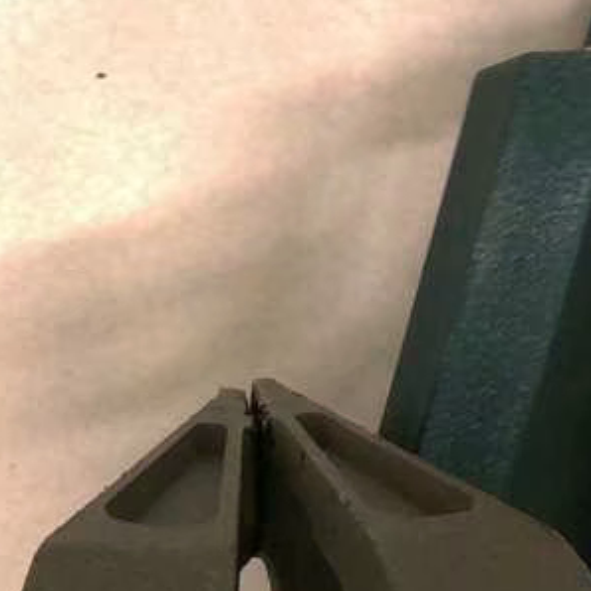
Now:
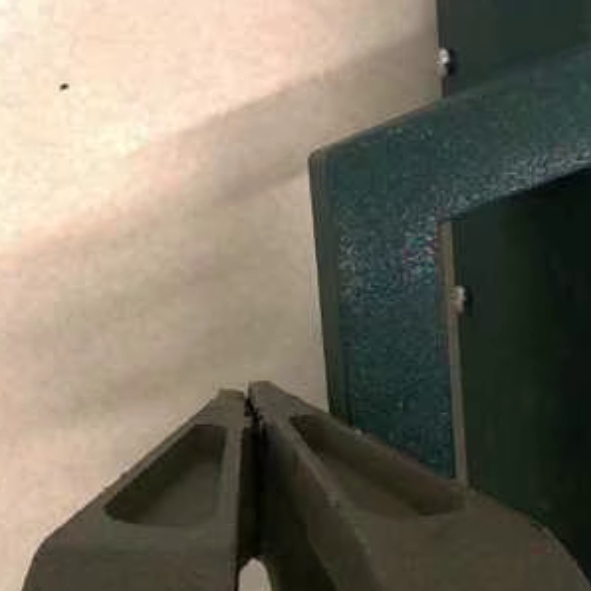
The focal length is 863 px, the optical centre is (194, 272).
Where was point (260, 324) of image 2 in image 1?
[287, 320]
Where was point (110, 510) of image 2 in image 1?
on the gripper
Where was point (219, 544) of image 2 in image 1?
on the gripper
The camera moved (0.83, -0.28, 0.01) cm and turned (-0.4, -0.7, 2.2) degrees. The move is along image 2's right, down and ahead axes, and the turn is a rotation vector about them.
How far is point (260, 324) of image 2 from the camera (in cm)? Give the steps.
Same point in image 1: (287, 320)
Lens distortion: small
Corrected for the turn = (287, 320) rotated by (0.4, 0.7, -2.2) degrees = (299, 310)
Parallax in x = 299 - 260 = 39 px
Pixels from centre = 299 - 194 = 105 px
Depth = (focal length × move right - pixels from centre × move ahead) / parallax = (863 × 0.83 - 105 × 0.01) / 39 = (716.29 - 1.05) / 39 = 715.24 / 39 = 18.3 cm
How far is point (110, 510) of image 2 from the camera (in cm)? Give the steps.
Same point in image 1: it moves with the camera, so can't triangulate
Depth ≈ 9.2 cm
